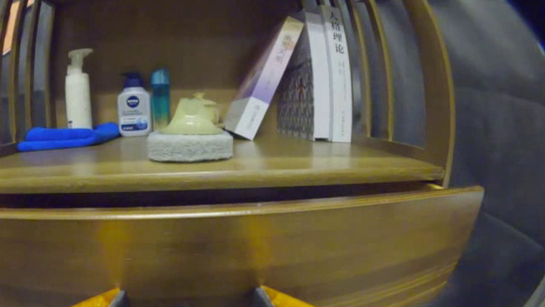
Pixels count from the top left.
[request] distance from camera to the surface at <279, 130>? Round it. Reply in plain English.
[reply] Somewhere near 52cm.
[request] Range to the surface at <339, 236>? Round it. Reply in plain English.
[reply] Its depth is about 15cm.
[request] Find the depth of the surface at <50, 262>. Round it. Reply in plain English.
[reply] The depth is 10cm.
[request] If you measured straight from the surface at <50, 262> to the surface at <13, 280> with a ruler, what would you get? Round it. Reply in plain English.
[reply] The distance is about 4cm.
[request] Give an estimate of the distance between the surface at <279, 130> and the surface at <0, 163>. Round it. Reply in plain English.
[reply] 46cm or so.
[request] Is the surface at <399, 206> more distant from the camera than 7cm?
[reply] Yep
